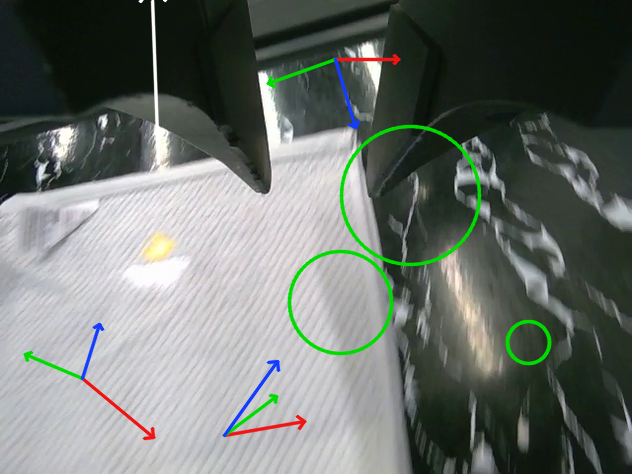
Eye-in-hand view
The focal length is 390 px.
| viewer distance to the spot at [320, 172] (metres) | 0.235 |
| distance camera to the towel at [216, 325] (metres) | 0.204 |
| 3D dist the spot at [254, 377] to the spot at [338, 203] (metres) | 0.105 |
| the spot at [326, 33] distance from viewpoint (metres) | 0.293 |
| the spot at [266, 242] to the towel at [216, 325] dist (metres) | 0.053 |
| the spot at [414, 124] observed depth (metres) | 0.084 |
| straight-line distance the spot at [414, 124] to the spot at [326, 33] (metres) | 0.246 |
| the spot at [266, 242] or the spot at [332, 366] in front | spot at [332, 366] |
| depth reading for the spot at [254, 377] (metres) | 0.189 |
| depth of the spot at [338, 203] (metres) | 0.224 |
